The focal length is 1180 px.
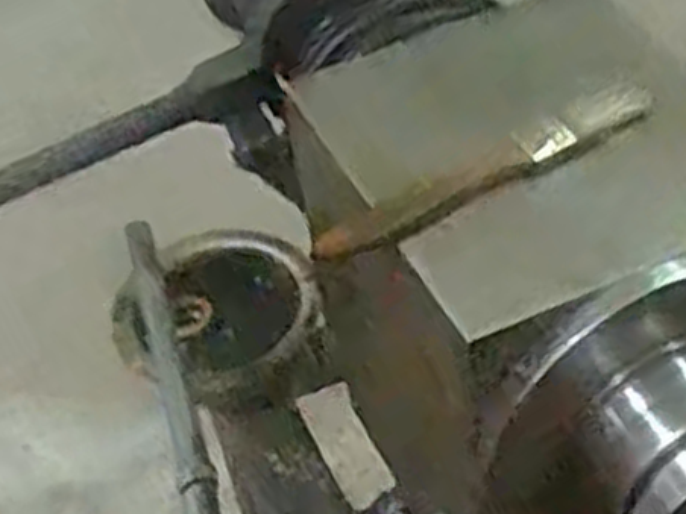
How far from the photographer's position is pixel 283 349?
778 millimetres

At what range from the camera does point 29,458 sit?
1694 mm

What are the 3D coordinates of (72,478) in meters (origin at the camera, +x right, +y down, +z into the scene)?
(-0.375, 0.308, 1.632)

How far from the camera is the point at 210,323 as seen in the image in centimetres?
80.2

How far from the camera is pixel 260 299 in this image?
2.658 ft

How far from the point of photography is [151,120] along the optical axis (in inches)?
25.55

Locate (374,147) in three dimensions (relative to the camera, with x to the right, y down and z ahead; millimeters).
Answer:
(16, -54, 596)

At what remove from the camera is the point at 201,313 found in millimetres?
804

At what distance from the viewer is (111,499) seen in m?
1.583

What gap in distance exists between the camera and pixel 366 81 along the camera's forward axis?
1.844 feet

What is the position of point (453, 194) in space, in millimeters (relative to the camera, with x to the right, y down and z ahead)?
(42, -24, 456)

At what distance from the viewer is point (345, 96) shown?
0.563 metres
